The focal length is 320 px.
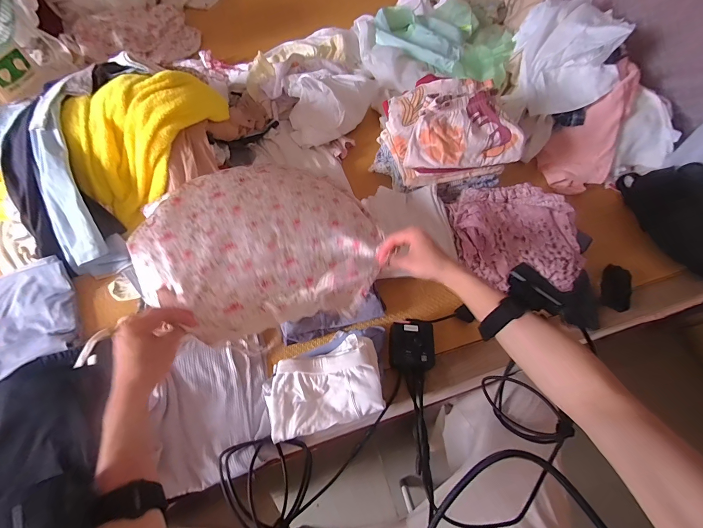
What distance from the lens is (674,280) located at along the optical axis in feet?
2.443

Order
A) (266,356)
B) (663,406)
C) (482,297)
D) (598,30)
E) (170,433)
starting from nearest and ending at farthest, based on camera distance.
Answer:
(482,297) → (170,433) → (266,356) → (598,30) → (663,406)

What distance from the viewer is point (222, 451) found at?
478mm

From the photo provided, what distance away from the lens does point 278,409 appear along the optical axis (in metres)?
0.495

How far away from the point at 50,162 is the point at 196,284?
364mm

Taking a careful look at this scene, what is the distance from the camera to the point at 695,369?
43.91 inches

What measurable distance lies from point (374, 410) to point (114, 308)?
1.659 ft

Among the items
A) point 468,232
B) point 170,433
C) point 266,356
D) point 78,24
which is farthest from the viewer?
point 78,24

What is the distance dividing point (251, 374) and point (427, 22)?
4.034ft

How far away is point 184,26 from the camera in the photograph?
1.018 metres

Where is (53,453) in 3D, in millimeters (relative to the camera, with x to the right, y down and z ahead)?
(-418, 266, 449)

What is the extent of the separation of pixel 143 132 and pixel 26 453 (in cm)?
52.0

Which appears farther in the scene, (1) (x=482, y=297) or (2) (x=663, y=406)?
(2) (x=663, y=406)

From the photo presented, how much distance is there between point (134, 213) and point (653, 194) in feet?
4.030

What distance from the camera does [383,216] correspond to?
0.703 meters

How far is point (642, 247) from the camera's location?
2.488 ft

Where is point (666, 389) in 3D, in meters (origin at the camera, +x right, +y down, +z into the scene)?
(1.171, 0.466, 1.190)

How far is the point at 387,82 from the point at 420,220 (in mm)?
501

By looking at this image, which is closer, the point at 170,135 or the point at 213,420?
the point at 213,420

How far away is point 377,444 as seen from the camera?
929 millimetres

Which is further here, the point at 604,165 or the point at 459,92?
the point at 604,165

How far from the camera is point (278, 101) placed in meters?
0.835

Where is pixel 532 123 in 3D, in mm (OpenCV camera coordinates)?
(472, -366, 834)
